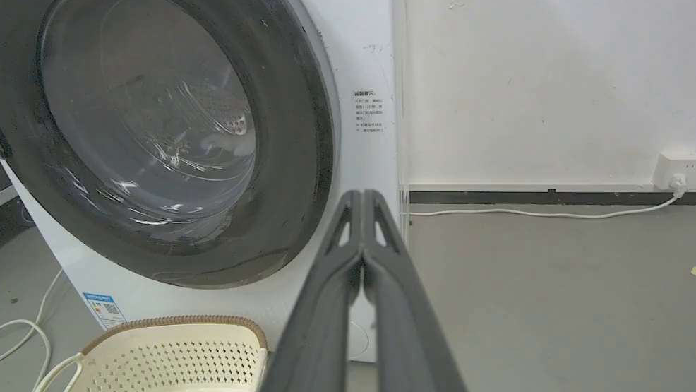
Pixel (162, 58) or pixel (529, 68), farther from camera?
Pixel (529, 68)
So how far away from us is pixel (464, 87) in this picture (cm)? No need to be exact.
About 85 cm
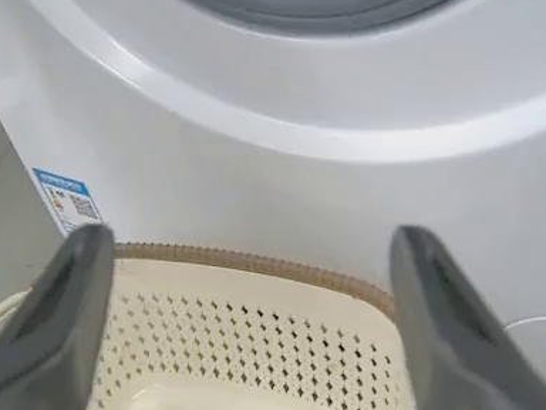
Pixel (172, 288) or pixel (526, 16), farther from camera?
Pixel (172, 288)
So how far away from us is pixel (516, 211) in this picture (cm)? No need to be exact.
About 40 cm
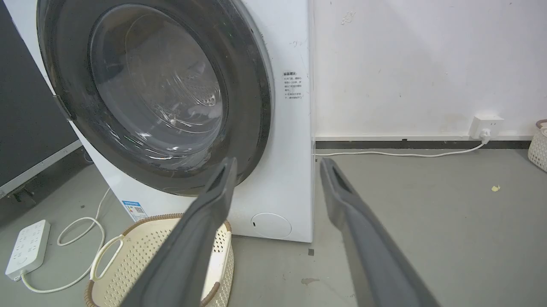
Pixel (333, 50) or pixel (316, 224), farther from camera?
Pixel (333, 50)
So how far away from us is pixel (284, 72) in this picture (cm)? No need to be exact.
About 35 cm
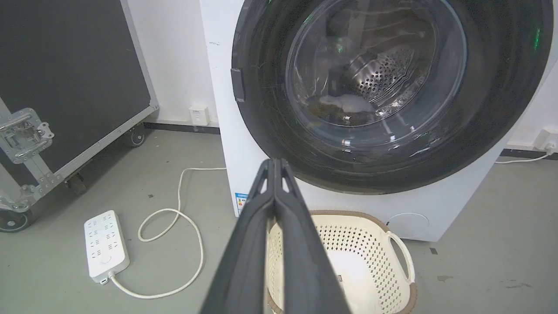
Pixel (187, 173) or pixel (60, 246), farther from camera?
Pixel (187, 173)
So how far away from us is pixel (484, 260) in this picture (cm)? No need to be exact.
About 58 cm
